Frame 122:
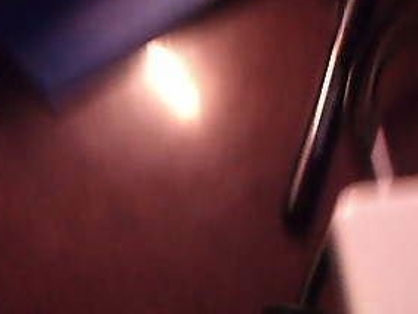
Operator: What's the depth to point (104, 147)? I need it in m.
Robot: 0.256m
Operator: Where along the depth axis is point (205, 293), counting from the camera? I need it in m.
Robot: 0.227m
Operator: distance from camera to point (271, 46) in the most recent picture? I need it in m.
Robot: 0.278m
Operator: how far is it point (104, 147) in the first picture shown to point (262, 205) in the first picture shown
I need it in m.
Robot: 0.062m
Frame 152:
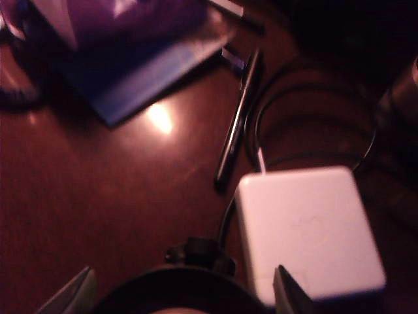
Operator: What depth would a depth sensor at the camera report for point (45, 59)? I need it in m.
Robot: 0.255m
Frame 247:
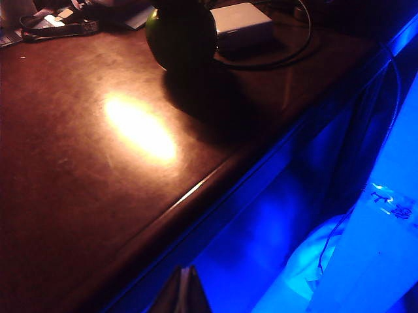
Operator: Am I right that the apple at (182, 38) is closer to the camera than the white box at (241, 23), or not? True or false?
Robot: True
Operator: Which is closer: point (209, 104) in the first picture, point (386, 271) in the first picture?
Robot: Point (386, 271) in the first picture
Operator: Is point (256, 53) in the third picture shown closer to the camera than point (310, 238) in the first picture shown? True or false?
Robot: False
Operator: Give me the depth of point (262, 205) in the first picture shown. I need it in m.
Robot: 0.242m
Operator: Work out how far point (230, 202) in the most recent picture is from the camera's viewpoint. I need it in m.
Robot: 0.247m
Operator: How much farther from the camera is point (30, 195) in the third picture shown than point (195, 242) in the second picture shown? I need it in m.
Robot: 0.141m
